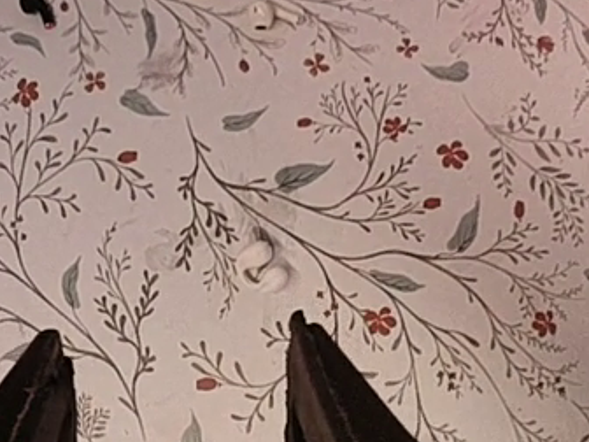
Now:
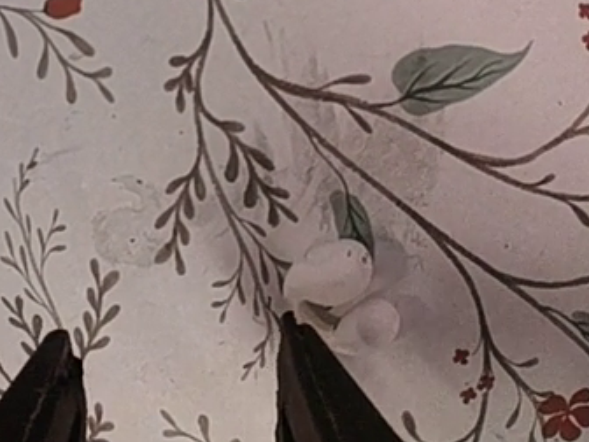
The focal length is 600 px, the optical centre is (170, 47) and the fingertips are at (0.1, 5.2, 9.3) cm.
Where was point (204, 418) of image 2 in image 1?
[203, 342]
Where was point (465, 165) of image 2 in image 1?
[309, 211]
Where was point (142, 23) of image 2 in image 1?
[167, 163]
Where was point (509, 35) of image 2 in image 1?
[323, 158]
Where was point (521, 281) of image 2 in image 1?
[341, 257]
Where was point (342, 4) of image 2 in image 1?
[252, 151]
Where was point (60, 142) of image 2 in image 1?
[128, 218]
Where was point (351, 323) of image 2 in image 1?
[266, 280]
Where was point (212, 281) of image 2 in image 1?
[203, 272]
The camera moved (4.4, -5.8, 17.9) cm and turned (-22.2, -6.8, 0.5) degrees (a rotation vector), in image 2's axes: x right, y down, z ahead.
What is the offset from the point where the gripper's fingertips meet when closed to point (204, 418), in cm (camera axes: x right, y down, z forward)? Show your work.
Match in image 1: (203, 342)
Lens distortion: significant, but it mostly cancels in the depth
Corrected for the turn = (203, 342) rotated by (22.2, 6.8, -0.5) degrees = (270, 90)
Disparity in y = 90 − 418 = -328 px
Pixels from centre = 90 − 47 = 43 px
Depth = (focal length × move down − pixels from centre × move ahead) / disparity = (600 × (-5.8) − 43 × 17.9) / (-328) = (-3480 − 769.7) / (-328) = -4249.7 / (-328) = 13.0 cm
Right of the camera ≈ 0.8 cm
Down from the camera ≈ 9.3 cm
From the fingertips = (right, down, depth) − fingertips = (0.8, 9.3, 13.0) − (0.1, 5.2, 9.3) = (0.7, 4.1, 3.7) cm
Between the fingers? no
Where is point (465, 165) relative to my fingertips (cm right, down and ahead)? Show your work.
Match in image 1: (309, 211)
Lens distortion: significant, but it mostly cancels in the depth
Corrected for the turn = (309, 211) rotated by (22.2, 6.8, -0.5) degrees = (383, -26)
Disparity in y = -26 − 165 = -191 px
Pixels from centre = -26 − 47 = -73 px
Depth = (focal length × move down − pixels from centre × move ahead) / disparity = (600 × (-5.8) − (-73) × 17.9) / (-191) = (-3480 − (-1306.7)) / (-191) = -2173.3 / (-191) = 11.4 cm
Right of the camera ≈ 6.2 cm
Down from the camera ≈ 2.5 cm
From the fingertips = (right, down, depth) − fingertips = (6.2, 2.5, 11.4) − (0.1, 5.2, 9.3) = (6.1, -2.7, 2.1) cm
Between the fingers? no
